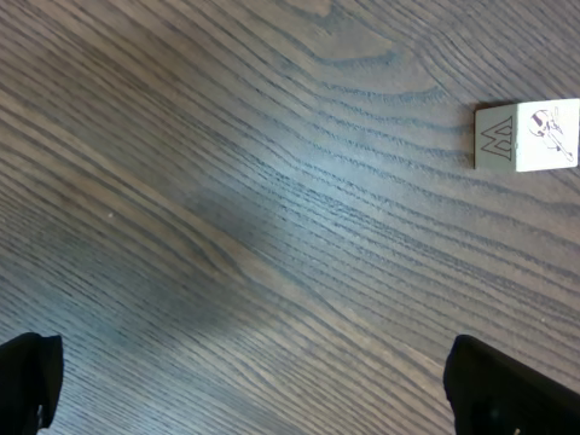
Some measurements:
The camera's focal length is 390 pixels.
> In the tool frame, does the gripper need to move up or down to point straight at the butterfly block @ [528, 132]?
up
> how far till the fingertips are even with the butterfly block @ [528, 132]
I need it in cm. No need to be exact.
10cm
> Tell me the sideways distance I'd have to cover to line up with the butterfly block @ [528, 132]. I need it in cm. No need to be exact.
13cm to the right
